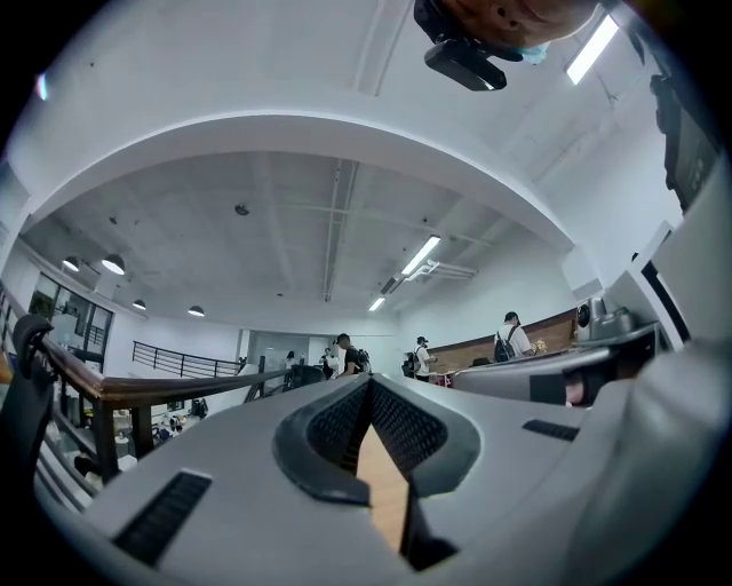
How far is the spot at (504, 203) away from the spot at (413, 269)? Report lengths in metres.
2.37 meters
Is the separation between the spot at (504, 203) and the camera under 0.8 meters? Yes or no?
no
distance camera the spot at (419, 137)
Report lengths in metres.
0.77 meters
how far apart the spot at (419, 137) and the spot at (428, 332)
Report lengths in metres.
4.87 meters
